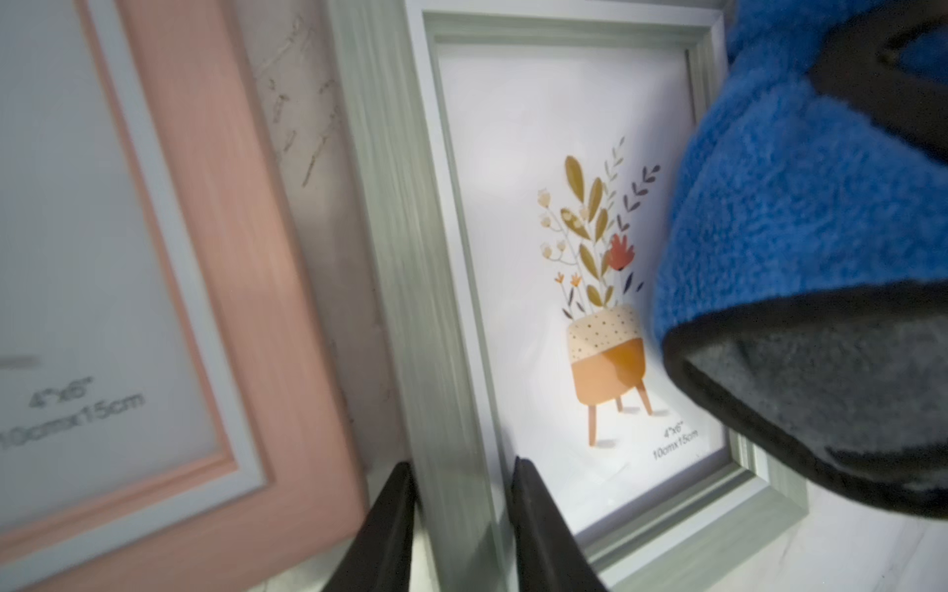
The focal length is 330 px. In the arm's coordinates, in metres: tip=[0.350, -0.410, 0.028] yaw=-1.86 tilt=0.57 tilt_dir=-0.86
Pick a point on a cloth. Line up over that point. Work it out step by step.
Cloth: at (796, 205)
Spot straight below the gripper: (469, 478)
Gap right in the image: about 0.065 m
Gap up in the image: about 0.068 m
Image right, in the arm's axes = (cos(yaw), sin(yaw)) = (cos(-1.86), sin(-1.86)) = (-0.285, -0.958)
Image up, in the arm's axes = (-sin(yaw), cos(yaw)) = (0.958, -0.285)
Move = gap right * image right + gap up * image up = 0.065 * (-0.285, -0.958) + 0.068 * (0.958, -0.285) = (0.047, -0.082) m
Goal = tip + move = (0.350, -0.410) + (0.047, -0.082) = (0.397, -0.492) m
Distance to move = sqrt(0.047^2 + (-0.082)^2) = 0.095 m
Lined up already (within 0.02 m)? 0.095 >= 0.02, so no
